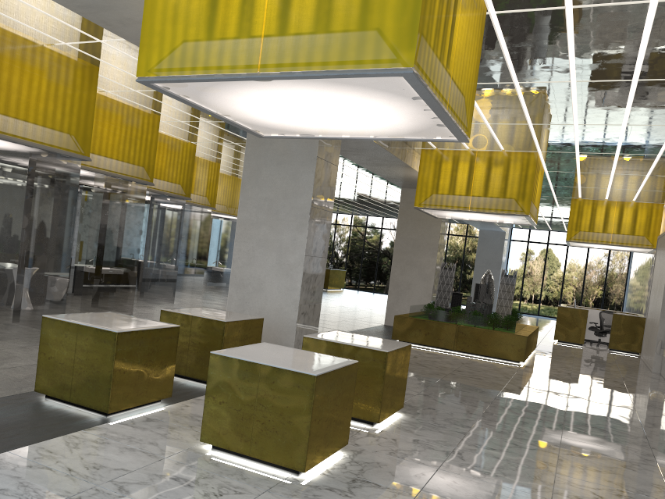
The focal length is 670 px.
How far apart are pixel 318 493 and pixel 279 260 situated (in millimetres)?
7410

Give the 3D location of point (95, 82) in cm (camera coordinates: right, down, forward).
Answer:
(-502, -363, 1372)

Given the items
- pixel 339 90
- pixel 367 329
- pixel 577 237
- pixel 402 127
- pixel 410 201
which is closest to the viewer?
pixel 339 90

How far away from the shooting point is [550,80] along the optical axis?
13.0 meters

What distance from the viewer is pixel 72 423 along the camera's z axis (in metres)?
7.60

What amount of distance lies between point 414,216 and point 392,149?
8273mm

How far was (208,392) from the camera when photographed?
296 inches

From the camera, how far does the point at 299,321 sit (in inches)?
544

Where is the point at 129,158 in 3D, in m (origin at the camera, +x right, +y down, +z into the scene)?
(-5.49, -2.54, 17.70)

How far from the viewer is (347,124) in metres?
9.09

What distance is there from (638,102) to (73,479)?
40.7 feet

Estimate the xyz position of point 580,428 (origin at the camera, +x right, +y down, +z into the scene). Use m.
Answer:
(4.06, 3.05, 12.59)

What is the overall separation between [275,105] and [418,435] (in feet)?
16.9

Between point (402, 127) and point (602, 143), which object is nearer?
point (402, 127)

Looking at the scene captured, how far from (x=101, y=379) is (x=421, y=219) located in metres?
20.2

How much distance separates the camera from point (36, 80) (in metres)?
12.0

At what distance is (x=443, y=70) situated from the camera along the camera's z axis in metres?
7.58

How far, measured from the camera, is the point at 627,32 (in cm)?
1035

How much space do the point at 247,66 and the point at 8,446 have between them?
4.71 metres

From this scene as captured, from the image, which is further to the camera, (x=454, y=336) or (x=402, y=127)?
(x=454, y=336)

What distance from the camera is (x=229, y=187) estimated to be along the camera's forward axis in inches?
1322

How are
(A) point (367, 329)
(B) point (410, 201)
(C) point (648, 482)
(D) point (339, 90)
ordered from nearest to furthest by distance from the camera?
(D) point (339, 90)
(C) point (648, 482)
(A) point (367, 329)
(B) point (410, 201)

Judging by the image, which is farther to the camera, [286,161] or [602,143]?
[602,143]
